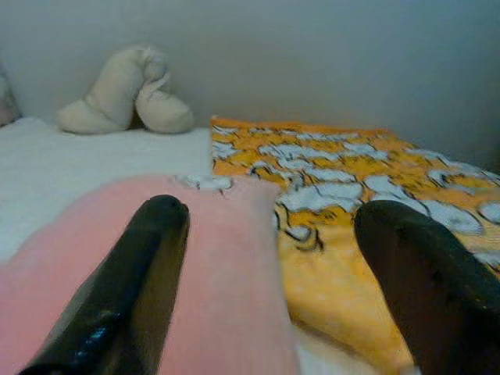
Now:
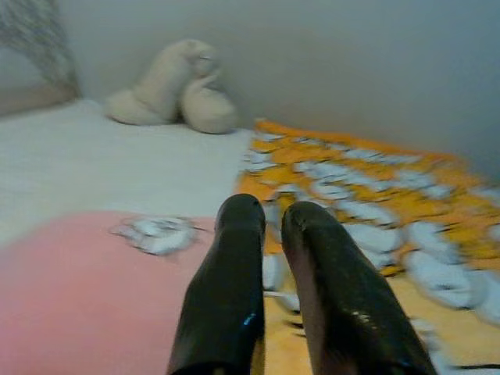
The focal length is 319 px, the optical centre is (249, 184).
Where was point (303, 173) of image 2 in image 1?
[267, 154]
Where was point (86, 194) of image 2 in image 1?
[72, 193]
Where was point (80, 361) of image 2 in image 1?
hidden
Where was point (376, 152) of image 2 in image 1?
[321, 133]
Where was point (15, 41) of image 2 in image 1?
out of view
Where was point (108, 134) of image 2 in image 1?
[69, 144]
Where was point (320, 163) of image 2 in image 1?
[279, 145]
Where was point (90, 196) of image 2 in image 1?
[76, 193]
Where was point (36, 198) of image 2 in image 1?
[21, 201]
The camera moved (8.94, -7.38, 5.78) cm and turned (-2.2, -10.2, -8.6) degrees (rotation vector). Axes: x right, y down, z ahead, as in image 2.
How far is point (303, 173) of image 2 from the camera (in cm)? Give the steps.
In image 1: (267, 154)
Lens distortion: small
With the camera's turn undone = (267, 154) rotated by (2.2, 10.2, 8.6) degrees = (331, 148)
Parallax in x = 331 - 303 = 28 px
Pixels from centre = 331 - 249 = 82 px
Depth = (focal length · move right - pixels from centre · move ahead) / parallax = (319 · 8.94 - 82 · 5.78) / 28 = (2851.86 - 473.96) / 28 = 2377.9 / 28 = 84.9 cm
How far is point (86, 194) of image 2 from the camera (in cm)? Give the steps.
In image 1: (72, 193)
Lens distortion: small
With the camera's turn undone = (72, 193) rotated by (2.2, 10.2, 8.6) degrees = (141, 160)
Parallax in x = 141 - 86 = 55 px
Pixels from centre = 141 - 249 = -108 px
Depth = (focal length · move right - pixels from centre · move ahead) / parallax = (319 · 8.94 - (-108) · 5.78) / 55 = (2851.86 - (-624.24)) / 55 = 3476.1 / 55 = 63.2 cm
